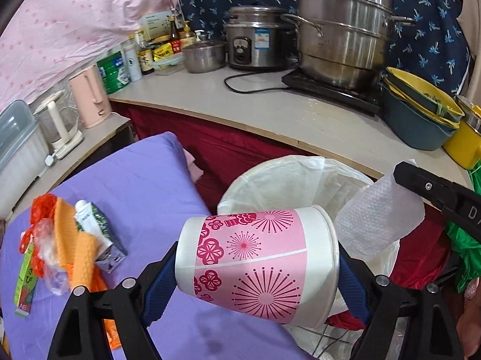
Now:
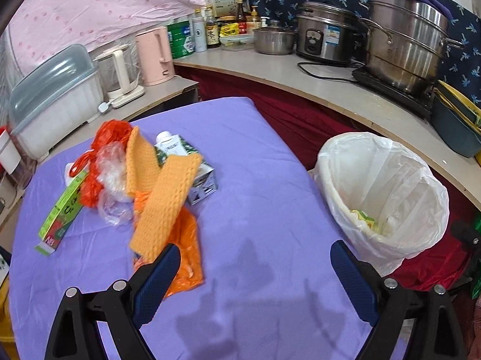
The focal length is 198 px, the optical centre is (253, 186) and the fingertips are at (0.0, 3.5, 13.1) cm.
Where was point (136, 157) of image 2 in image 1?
[62, 230]
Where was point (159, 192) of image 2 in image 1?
[75, 268]
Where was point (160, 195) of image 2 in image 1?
[76, 271]
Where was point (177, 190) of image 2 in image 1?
[84, 267]
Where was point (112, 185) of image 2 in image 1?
[48, 261]
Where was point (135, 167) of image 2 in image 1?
[63, 240]
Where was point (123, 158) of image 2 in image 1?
[53, 233]
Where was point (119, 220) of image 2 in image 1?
[60, 290]
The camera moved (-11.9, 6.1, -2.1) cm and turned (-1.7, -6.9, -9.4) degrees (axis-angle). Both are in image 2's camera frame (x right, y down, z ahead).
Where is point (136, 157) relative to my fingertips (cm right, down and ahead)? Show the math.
In image 1: (62, 230)
Lens distortion: too large to triangulate
Depth ~ 27.5 cm
Right of the camera ~ -18.9 cm
Down from the camera ~ -4.7 cm
Offset = (right, down, depth) - fingertips = (-18.9, -4.7, 27.5) - (0.0, 3.5, 13.1) = (-18.9, -8.2, 14.4) cm
Would closing now pinch that exact spot? no
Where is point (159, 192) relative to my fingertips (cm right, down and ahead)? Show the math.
In image 1: (75, 268)
Lens distortion: too large to triangulate
Depth ~ 21.8 cm
Right of the camera ~ -11.4 cm
Down from the camera ~ 0.7 cm
Offset = (right, down, depth) - fingertips = (-11.4, 0.7, 21.8) - (0.0, 3.5, 13.1) = (-11.4, -2.8, 8.7) cm
Would closing now pinch that exact spot? no
